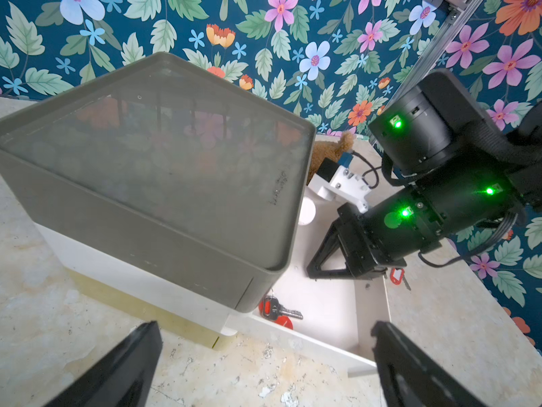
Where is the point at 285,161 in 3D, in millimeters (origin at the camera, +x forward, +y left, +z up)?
(221, -14, 38)

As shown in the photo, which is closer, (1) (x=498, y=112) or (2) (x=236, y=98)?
(2) (x=236, y=98)

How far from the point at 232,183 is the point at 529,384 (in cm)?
66.2

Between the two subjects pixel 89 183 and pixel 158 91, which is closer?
pixel 89 183

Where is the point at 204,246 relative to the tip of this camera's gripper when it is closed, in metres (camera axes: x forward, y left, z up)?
(0.041, 0.040, 0.027)

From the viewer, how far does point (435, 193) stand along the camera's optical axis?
191 millimetres

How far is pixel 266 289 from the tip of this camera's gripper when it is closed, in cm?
6.0

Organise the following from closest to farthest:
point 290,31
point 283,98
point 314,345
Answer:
point 314,345
point 290,31
point 283,98

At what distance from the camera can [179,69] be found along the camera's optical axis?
0.855 ft

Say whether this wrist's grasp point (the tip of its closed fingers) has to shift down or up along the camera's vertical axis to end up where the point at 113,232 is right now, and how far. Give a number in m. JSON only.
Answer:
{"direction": "up", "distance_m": 0.033}

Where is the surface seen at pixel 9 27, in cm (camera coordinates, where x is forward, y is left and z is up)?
(38.9, 44.9, 28.4)

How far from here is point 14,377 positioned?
0.724 feet

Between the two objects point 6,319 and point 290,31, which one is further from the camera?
point 290,31

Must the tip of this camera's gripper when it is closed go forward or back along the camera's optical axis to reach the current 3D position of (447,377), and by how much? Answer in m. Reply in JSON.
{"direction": "back", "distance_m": 0.032}

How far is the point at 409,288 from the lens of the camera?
1.515ft

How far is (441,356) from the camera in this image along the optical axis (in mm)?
394

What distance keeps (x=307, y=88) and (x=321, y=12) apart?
0.162 meters

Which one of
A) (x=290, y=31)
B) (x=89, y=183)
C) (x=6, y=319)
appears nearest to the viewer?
(x=89, y=183)

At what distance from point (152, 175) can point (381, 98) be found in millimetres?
818

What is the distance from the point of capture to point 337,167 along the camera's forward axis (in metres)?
0.271

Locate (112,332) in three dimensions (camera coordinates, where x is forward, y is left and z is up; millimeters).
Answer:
(266, 187, -143)

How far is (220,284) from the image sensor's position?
162 mm

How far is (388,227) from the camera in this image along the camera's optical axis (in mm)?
220

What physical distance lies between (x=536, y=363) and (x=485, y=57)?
66.3 centimetres

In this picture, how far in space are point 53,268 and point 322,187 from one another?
0.353 meters

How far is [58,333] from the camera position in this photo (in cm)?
25.0

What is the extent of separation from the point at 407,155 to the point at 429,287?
43.0cm
